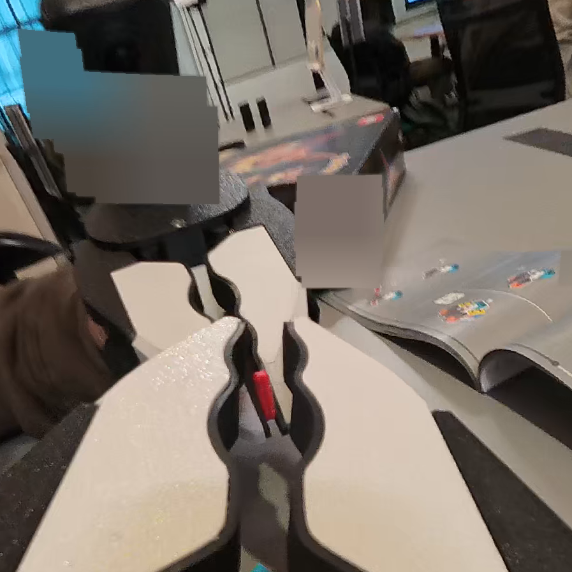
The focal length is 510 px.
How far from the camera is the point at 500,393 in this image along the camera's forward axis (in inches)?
10.70

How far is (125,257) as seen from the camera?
206 mm

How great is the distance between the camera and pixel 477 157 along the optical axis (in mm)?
671

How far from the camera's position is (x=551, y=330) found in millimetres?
253

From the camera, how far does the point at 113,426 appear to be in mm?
86

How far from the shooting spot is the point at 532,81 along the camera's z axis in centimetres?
214.3

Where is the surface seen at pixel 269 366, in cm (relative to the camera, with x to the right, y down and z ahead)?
(-0.5, 2.6, 15.3)

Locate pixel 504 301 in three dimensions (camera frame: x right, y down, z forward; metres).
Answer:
(0.128, 0.014, 0.310)

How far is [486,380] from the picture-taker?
27.2cm

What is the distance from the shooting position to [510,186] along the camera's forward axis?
21.63 inches

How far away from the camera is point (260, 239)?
208 millimetres
